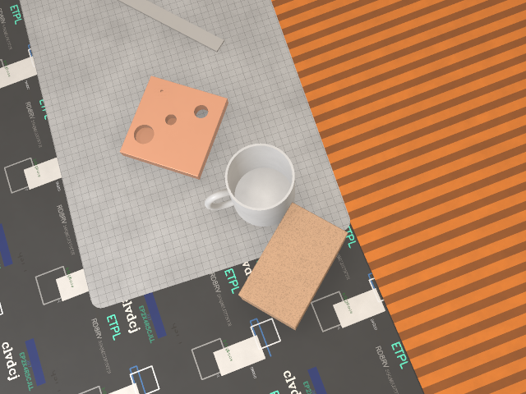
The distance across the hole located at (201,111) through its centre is 2.1 cm.
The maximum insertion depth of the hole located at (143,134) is 1.2 cm.
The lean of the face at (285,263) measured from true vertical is 90°.
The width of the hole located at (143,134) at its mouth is 3.0 cm.
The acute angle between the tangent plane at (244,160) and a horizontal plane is 90°.
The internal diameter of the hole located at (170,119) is 1.7 cm.
